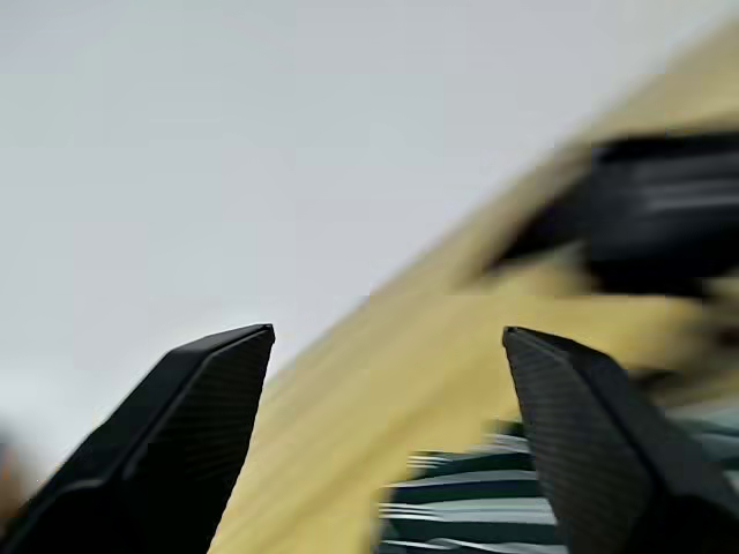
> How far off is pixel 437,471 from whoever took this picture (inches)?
10.4 inches
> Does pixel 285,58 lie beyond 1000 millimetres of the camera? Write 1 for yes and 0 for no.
0
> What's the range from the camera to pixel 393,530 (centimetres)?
24.6 centimetres
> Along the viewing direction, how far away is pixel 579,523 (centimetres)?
6.4 centimetres
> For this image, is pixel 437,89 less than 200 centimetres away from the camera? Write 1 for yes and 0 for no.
1
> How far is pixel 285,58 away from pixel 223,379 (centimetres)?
73.7 centimetres
